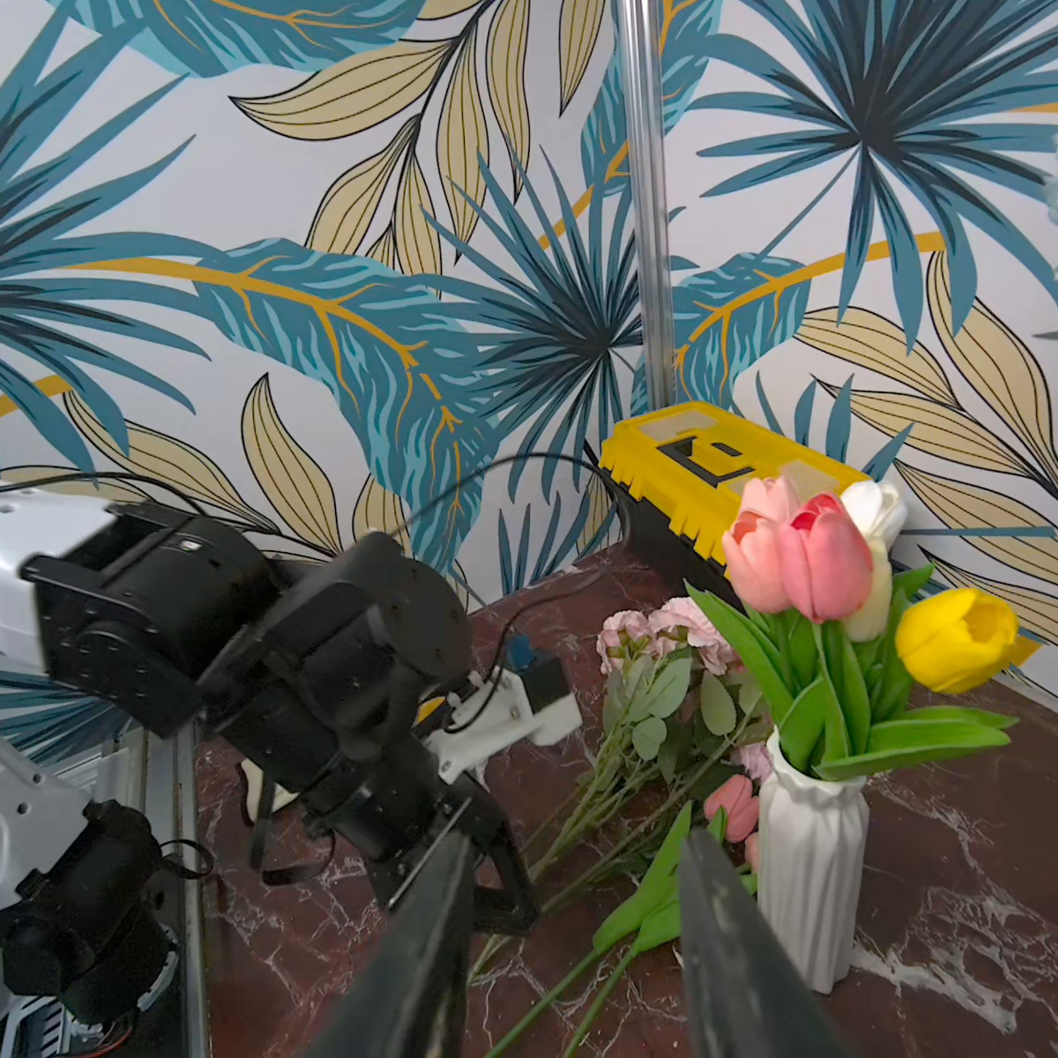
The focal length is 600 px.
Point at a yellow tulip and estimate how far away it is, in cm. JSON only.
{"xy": [959, 629], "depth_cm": 22.9}
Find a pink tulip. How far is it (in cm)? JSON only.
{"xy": [824, 548], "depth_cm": 23.0}
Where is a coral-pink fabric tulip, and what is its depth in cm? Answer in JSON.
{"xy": [730, 799], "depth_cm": 46.2}
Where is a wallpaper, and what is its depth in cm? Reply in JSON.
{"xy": [865, 244], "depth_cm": 60.4}
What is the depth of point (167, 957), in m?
0.45
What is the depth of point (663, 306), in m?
0.87
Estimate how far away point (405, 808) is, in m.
0.30
